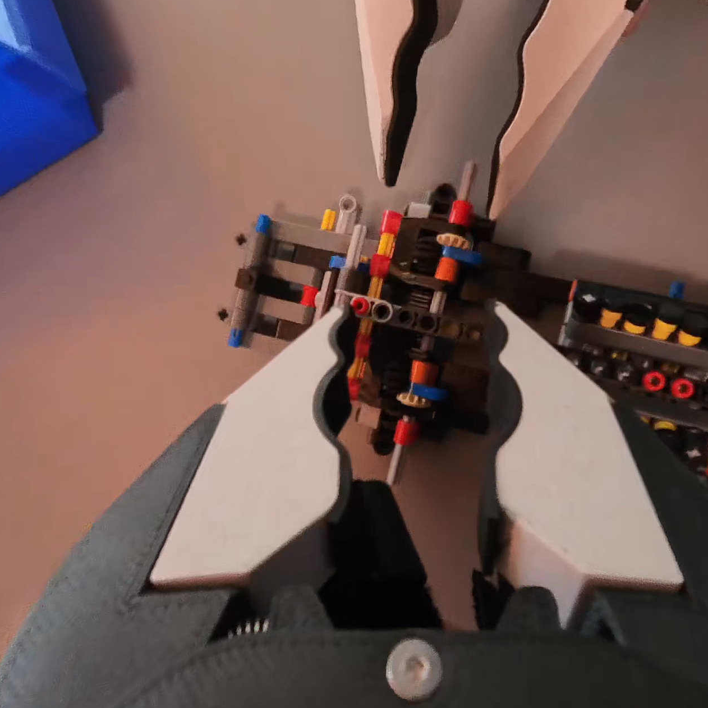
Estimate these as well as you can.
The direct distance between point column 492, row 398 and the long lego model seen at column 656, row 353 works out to 6.8 centimeters.
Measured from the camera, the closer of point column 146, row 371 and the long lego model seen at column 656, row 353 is the long lego model seen at column 656, row 353.
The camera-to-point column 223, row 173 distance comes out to 22.1 centimeters.
